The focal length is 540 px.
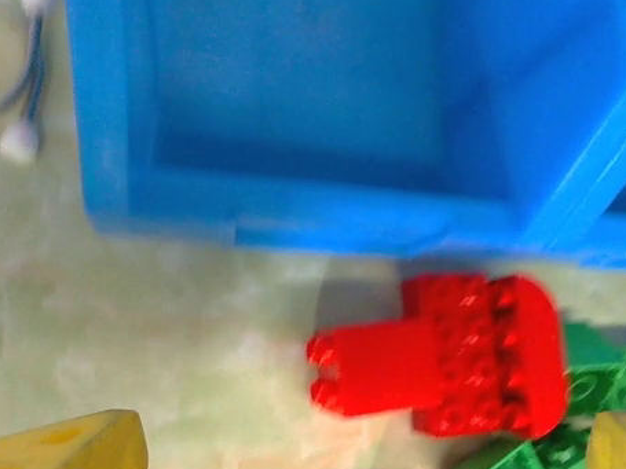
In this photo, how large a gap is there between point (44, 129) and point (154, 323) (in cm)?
8.3

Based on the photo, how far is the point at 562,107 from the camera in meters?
0.170

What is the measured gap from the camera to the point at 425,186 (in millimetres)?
241

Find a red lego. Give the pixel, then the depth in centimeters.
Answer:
(450, 354), 20.8 centimeters

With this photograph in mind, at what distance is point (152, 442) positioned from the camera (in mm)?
196

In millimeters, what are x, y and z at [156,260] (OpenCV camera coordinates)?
(-59, 10, 210)

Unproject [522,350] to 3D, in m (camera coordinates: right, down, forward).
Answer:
(0.082, 0.045, 0.205)

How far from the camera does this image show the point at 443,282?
213 millimetres

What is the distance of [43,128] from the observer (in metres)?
0.210

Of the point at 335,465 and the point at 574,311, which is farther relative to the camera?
the point at 574,311

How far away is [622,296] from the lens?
260 millimetres

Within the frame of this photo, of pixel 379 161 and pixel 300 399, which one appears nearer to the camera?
pixel 300 399

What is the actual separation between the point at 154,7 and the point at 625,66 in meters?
0.166

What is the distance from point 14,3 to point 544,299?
23.8 centimetres

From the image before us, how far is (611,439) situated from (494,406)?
0.128 m

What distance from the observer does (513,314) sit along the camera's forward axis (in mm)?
210

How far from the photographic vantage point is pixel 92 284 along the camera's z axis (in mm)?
202

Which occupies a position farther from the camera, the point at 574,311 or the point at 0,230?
the point at 574,311
